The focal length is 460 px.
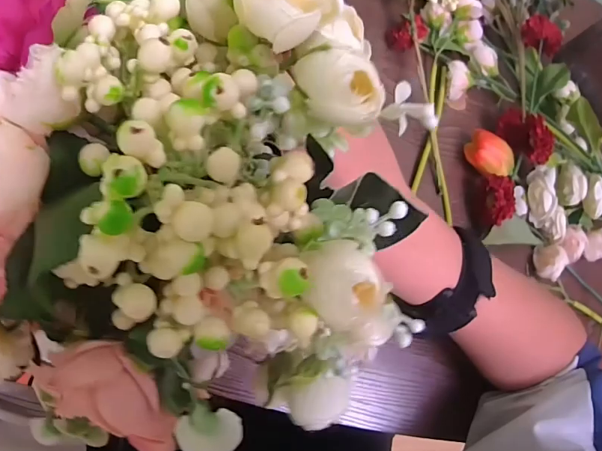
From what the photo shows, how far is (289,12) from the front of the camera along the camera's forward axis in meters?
0.12

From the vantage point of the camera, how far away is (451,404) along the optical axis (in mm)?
352

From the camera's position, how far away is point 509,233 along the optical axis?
0.37 meters

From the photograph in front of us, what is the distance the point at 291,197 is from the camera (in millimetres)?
133

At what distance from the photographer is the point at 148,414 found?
0.13 meters

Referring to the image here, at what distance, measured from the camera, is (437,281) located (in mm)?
261

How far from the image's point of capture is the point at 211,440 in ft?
0.44

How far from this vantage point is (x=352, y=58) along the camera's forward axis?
0.12m

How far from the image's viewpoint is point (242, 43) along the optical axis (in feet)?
0.47
